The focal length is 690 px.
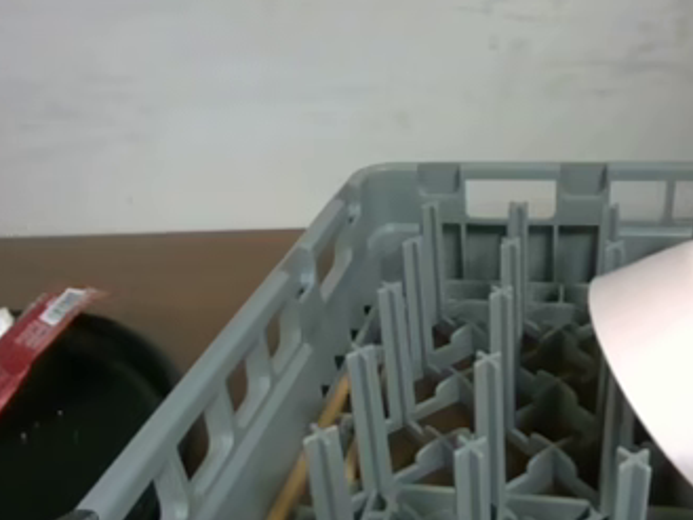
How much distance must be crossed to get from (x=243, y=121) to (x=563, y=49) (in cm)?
28.4

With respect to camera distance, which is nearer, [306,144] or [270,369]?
[270,369]

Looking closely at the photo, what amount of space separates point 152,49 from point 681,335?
0.521 metres

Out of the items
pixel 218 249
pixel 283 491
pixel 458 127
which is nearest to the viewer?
pixel 283 491

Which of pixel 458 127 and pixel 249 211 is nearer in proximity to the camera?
pixel 458 127

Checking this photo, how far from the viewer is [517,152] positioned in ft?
1.964

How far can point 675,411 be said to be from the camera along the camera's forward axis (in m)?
0.230

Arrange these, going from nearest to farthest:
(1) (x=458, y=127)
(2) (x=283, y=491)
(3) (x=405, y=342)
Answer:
(2) (x=283, y=491), (3) (x=405, y=342), (1) (x=458, y=127)

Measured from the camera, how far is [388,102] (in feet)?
1.972

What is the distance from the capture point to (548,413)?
35.6 centimetres

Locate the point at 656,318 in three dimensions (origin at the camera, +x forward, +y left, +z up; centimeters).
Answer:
(24.7, -11.8, -2.2)

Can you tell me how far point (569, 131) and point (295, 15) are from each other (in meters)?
0.251

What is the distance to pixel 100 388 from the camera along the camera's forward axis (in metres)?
0.451

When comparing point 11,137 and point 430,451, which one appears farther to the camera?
point 11,137

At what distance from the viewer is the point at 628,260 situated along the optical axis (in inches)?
17.16

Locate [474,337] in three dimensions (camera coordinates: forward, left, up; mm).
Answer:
(423, -82, -49)

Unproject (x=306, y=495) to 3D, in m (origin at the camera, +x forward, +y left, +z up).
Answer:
(0.325, 0.018, -0.113)

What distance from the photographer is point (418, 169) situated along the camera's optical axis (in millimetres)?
477

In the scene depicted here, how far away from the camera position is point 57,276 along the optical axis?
624 millimetres

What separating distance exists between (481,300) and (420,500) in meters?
0.190

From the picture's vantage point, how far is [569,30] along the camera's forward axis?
1.804 feet

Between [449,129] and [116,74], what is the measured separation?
0.970ft

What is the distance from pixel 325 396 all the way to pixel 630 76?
0.383 meters
